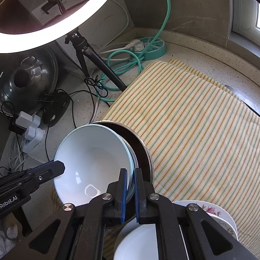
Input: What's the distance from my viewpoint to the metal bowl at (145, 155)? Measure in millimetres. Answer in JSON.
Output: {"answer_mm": 142}
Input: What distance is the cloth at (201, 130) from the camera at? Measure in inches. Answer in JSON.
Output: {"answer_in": 7.5}
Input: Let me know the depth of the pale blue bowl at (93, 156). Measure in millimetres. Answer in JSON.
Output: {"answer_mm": 163}
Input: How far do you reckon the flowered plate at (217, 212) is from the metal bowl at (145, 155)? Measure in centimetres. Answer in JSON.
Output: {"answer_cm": 13.7}
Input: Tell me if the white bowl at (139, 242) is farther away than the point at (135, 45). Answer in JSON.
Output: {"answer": false}
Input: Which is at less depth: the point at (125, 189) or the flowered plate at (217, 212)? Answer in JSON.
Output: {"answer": "point at (125, 189)"}
